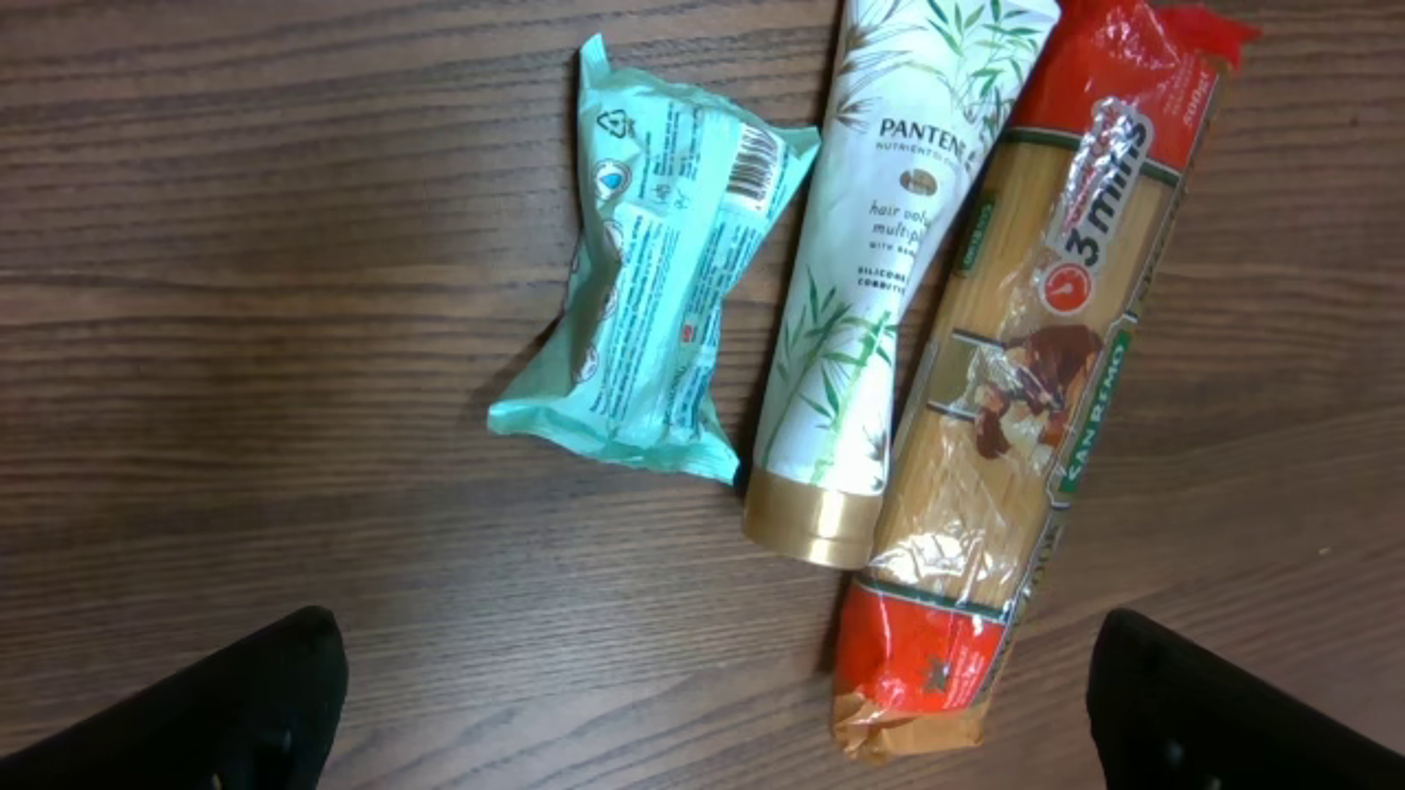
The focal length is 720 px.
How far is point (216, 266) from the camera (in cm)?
20.8
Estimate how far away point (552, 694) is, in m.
0.274
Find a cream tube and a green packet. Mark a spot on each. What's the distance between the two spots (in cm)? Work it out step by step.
Cream tube: at (934, 58), depth ≈ 23.3 cm
Green packet: at (690, 174), depth ≈ 21.7 cm
Difference across the image ≈ 9.1 cm
Depth difference = 23.3 - 21.7 = 1.6 cm
Total distance = √(difference across the image² + depth difference²) = √(9.1² + 1.6²) = 9.2 cm
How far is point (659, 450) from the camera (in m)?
0.229
